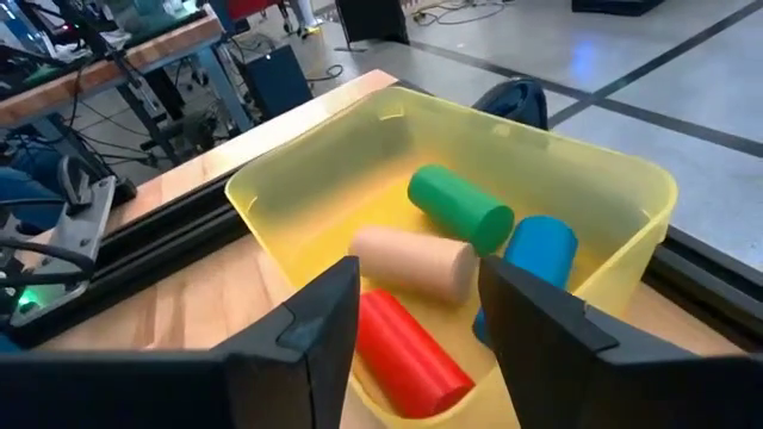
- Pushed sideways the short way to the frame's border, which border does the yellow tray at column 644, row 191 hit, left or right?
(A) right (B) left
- (A)
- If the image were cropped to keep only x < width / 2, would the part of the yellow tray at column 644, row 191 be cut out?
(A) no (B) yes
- (B)
